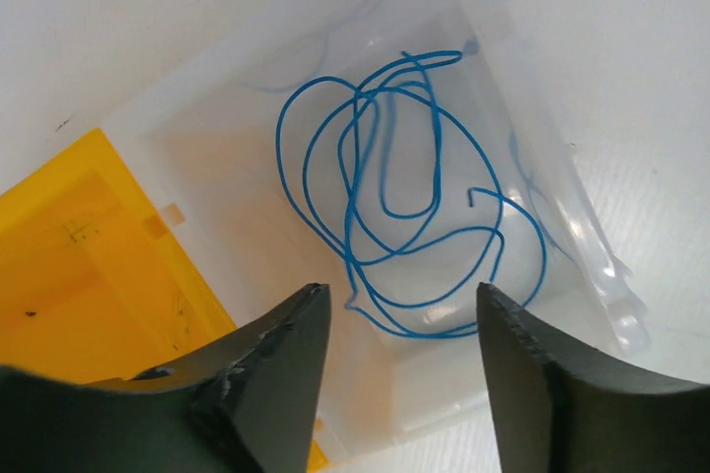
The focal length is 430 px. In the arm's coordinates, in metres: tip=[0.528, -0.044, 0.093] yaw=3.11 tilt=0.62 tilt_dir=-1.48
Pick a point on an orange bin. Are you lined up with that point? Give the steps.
Orange bin: at (73, 267)
Spot straight below the gripper: (416, 245)
Error right in the picture: about -0.175 m
Error up in the picture: about -0.013 m
Picture right, in the arm's axes = (cos(yaw), sin(yaw)) = (cos(3.11), sin(3.11)) = (-1.000, 0.032)
Picture up, in the arm's axes = (-sin(yaw), cos(yaw)) = (-0.032, -1.000)
Move = error right * picture right + error up * picture up = -0.175 * (-1.000, 0.032) + (-0.013) * (-0.032, -1.000) = (0.175, 0.007) m
New position = tip + move = (0.528, -0.044) + (0.175, 0.007) = (0.703, -0.037) m
Distance to move = sqrt(0.175^2 + 0.007^2) = 0.175 m
Lined up (within 0.02 m)? 0.175 >= 0.02, so no
